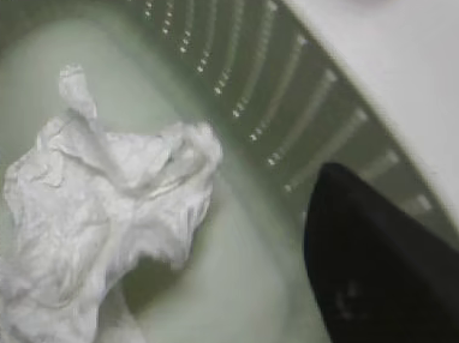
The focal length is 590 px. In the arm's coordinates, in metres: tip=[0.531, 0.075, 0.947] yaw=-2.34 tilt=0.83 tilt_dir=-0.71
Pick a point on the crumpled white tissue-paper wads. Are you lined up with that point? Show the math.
Crumpled white tissue-paper wads: at (95, 224)
Where the gripper would land if lowered vertically: (168, 290)
Gap right in the picture ≈ -0.029 m
Gap up in the picture ≈ 0.023 m
Picture right, in the arm's axes = (cos(yaw), sin(yaw)) = (cos(-2.34), sin(-2.34)) = (-0.696, -0.718)
Picture up, in the arm's axes = (-sin(yaw), cos(yaw)) = (0.718, -0.696)
Move = gap right * picture right + gap up * picture up = -0.029 * (-0.696, -0.718) + 0.023 * (0.718, -0.696) = (0.037, 0.005) m
New position = tip + move = (0.531, 0.075) + (0.037, 0.005) = (0.568, 0.080) m
Length of the move = sqrt(0.037^2 + 0.005^2) = 0.037 m
Lined up (within 0.02 m)? 0.037 >= 0.02, so no
